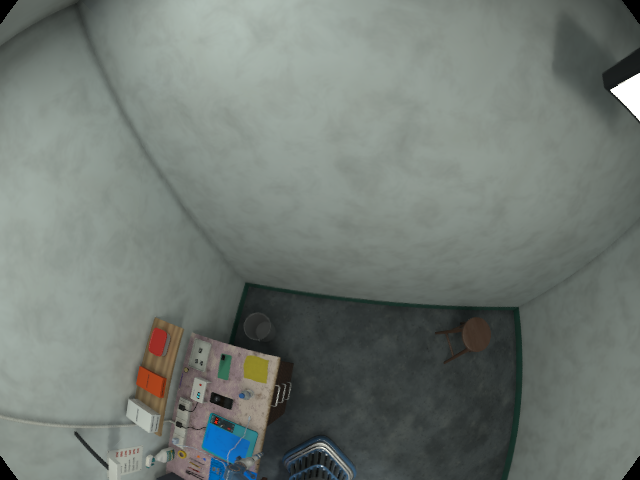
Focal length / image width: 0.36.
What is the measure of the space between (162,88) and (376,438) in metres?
2.63

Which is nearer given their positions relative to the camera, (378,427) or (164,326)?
(164,326)

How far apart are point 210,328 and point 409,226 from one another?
5.216ft

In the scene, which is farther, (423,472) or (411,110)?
(423,472)

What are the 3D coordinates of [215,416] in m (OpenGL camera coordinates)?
(-0.628, -1.060, -1.014)

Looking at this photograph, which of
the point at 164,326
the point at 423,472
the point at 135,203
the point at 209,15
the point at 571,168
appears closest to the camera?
the point at 209,15

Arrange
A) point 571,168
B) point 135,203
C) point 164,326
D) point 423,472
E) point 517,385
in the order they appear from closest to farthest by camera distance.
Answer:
point 571,168, point 135,203, point 164,326, point 423,472, point 517,385

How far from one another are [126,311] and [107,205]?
1.663 feet

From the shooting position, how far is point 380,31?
0.40 m

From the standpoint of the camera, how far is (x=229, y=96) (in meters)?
0.62

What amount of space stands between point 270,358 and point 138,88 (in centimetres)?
150.4

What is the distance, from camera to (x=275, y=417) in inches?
50.40

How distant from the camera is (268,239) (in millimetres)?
1385

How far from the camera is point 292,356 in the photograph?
190.4 cm

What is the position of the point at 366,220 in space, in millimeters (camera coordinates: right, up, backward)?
(218, 91, -1073)

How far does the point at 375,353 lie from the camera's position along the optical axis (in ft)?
6.14

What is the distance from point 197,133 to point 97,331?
0.96 meters

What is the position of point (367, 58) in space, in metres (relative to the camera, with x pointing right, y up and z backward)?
(0.124, 0.476, -0.471)

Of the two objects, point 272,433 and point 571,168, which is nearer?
point 571,168

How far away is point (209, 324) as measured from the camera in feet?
5.19

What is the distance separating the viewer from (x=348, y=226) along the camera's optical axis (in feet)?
3.74

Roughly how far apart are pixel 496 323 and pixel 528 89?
2348 mm

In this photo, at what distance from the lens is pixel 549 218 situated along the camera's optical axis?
2.476 ft
